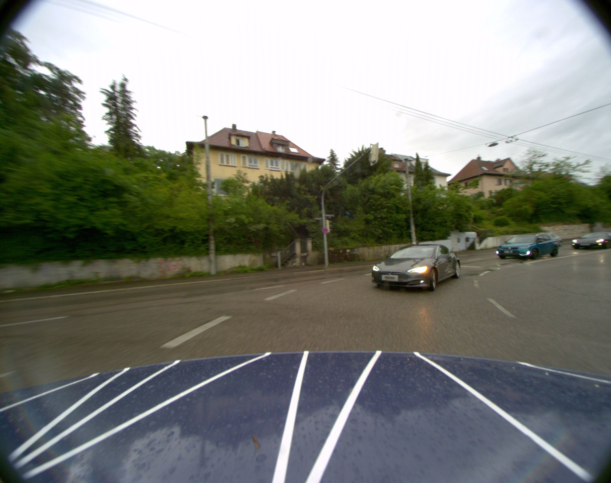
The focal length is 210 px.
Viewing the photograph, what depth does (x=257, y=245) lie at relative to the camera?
13882 millimetres

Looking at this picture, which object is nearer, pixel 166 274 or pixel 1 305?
pixel 1 305

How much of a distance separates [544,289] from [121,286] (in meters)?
17.3

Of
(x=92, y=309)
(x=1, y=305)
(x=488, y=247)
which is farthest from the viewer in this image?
(x=488, y=247)

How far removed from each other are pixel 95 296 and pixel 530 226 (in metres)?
47.6

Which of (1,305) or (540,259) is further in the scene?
(540,259)

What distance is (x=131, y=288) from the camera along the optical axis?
9600mm

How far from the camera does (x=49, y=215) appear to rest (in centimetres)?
829

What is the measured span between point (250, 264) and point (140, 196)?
669 cm

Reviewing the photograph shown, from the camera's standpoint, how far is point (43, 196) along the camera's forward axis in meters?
7.82

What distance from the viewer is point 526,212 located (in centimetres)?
2792

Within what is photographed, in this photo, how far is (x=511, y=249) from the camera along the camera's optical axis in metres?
14.5

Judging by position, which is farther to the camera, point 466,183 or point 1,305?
point 466,183

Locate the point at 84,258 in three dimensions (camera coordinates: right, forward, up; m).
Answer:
(-10.27, 9.90, -0.65)

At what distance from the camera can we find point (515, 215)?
29278mm

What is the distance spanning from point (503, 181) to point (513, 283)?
156 feet

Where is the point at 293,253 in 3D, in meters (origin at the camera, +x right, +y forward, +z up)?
(-1.01, 16.64, -0.73)

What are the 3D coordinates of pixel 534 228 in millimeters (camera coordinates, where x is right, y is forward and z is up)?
(30603, 28810, 2009)

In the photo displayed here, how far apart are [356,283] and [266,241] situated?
7957 mm

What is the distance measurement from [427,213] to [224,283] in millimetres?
18427

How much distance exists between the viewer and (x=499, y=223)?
94.4ft

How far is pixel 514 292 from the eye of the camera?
7.40m

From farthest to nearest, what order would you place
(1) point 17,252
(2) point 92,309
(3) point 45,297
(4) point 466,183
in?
1. (4) point 466,183
2. (1) point 17,252
3. (3) point 45,297
4. (2) point 92,309
